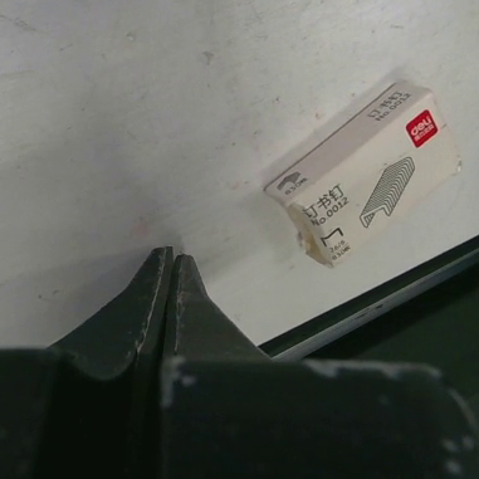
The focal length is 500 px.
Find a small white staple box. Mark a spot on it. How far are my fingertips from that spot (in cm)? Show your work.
Where the fingertips would meet: at (173, 263), depth ≈ 14.9 cm
Small white staple box: at (395, 151), depth ≈ 14.1 cm
Forward = object depth - fingertip depth = 14.1 - 14.9 = -0.8 cm
Right of the fingertips ≈ 6.4 cm
Down from the fingertips ≈ -3.3 cm
Total distance = sqrt(forward^2 + right^2 + down^2) = sqrt((-0.8)^2 + 6.4^2 + (-3.3)^2) = 7.2 cm
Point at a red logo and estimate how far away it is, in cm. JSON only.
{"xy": [423, 126], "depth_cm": 14.0}
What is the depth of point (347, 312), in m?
0.20
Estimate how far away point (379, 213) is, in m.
0.15
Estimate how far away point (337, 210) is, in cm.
14.3
